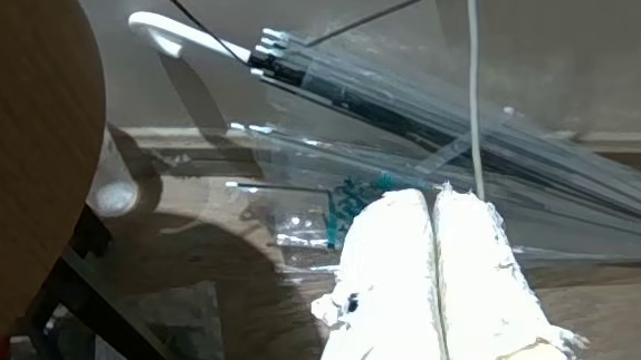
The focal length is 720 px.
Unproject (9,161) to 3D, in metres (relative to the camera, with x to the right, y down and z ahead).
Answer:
(-0.130, -0.007, 0.312)

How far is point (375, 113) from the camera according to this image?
0.673m

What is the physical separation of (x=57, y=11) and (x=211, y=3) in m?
0.334

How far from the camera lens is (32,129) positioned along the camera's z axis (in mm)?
326

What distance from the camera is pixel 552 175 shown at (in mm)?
686

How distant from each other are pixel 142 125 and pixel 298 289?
0.263 meters

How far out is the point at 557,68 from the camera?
2.341 feet

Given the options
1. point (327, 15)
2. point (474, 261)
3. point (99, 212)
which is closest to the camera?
point (474, 261)

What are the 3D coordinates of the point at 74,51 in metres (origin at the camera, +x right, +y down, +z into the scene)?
(-0.120, -0.062, 0.369)

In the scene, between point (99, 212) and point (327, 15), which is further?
point (99, 212)

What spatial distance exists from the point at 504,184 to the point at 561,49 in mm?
139

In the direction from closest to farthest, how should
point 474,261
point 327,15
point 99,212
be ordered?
point 474,261
point 327,15
point 99,212

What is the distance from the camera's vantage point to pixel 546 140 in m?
0.689

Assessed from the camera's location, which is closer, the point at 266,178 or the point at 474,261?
the point at 474,261

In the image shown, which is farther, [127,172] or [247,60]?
[127,172]

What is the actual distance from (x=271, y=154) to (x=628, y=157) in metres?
0.406

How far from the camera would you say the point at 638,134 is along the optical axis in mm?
788

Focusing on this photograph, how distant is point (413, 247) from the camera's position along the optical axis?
9.8 centimetres

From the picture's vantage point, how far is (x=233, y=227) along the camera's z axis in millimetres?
861

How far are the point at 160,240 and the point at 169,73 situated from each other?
0.209m

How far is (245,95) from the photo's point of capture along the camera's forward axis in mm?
774

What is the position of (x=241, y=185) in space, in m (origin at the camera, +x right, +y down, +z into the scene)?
(-0.095, 0.008, 0.886)

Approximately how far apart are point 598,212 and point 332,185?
0.269 m
